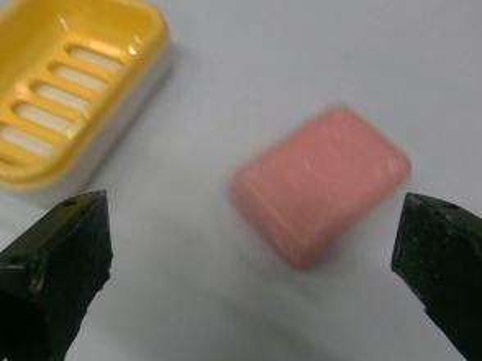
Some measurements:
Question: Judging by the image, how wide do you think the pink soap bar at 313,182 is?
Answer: 1.9 inches

